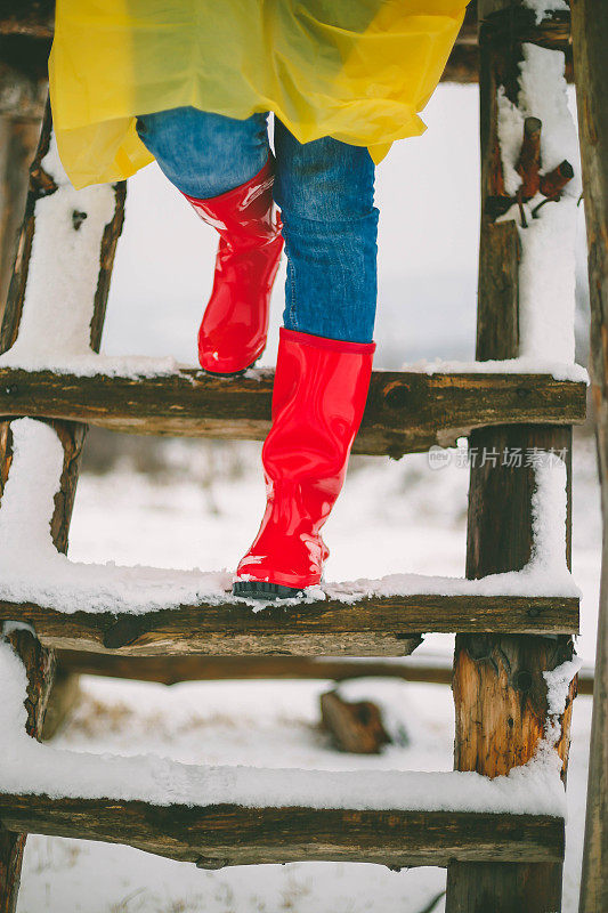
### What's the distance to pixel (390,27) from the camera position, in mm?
About 1029 mm

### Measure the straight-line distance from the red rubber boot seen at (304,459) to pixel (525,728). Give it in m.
About 0.464 m

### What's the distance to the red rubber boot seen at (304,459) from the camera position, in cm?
About 114.3 cm

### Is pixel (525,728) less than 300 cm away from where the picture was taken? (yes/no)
Yes

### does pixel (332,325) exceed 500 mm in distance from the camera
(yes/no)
Yes

